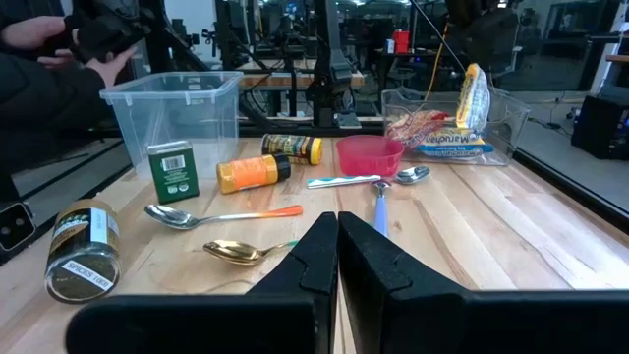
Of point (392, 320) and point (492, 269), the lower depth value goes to point (392, 320).
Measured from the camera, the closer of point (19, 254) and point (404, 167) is point (19, 254).
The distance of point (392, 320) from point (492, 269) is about 340 millimeters.
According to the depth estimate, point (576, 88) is 4623 millimeters from the camera.
